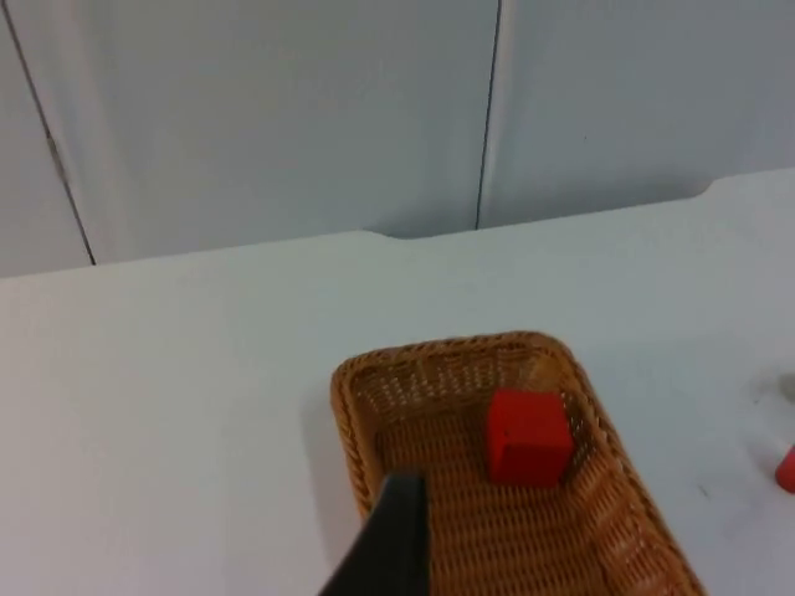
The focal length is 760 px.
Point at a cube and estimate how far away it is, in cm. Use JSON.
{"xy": [528, 435], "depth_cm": 52.9}
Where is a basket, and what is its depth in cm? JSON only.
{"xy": [354, 386], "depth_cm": 56.5}
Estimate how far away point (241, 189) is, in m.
0.722
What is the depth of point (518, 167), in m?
0.805
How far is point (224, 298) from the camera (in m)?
0.713
